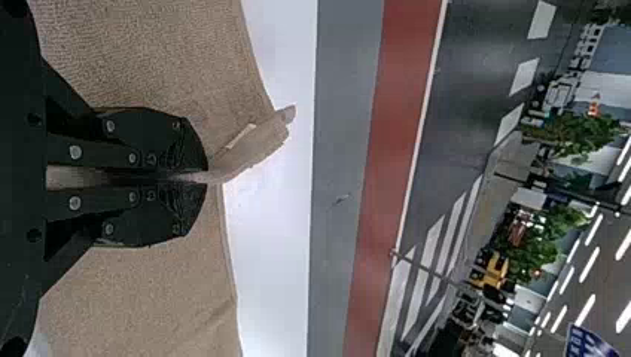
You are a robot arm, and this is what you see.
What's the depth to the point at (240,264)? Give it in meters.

It's 0.40 meters away.

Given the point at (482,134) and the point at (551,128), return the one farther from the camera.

The point at (551,128) lies farther out.

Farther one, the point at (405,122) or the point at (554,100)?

The point at (554,100) is the farther one.

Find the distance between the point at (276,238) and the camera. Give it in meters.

It's about 0.44 meters away.

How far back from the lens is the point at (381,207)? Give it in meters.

About 2.83 meters.

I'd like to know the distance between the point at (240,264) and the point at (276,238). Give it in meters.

Just about 0.06 meters.

